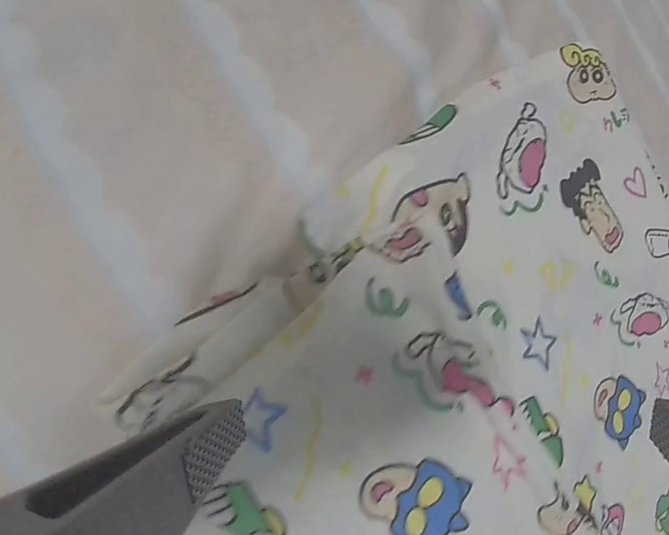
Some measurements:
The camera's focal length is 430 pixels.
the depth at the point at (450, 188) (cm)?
Roughly 19.6 cm.
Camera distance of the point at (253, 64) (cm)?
Roughly 17.5 cm.
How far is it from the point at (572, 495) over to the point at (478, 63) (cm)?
Roughly 24.8 cm.
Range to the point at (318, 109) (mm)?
Roughly 183 mm.
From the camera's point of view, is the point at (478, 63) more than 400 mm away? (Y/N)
N.
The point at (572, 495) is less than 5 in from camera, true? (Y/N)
N.
